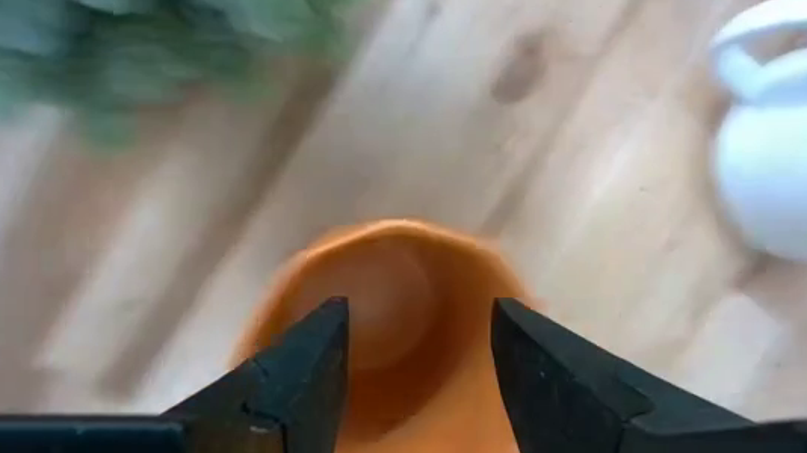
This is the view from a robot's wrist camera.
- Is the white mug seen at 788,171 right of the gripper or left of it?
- Right.
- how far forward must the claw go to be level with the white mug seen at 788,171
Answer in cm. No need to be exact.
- Around 10cm.
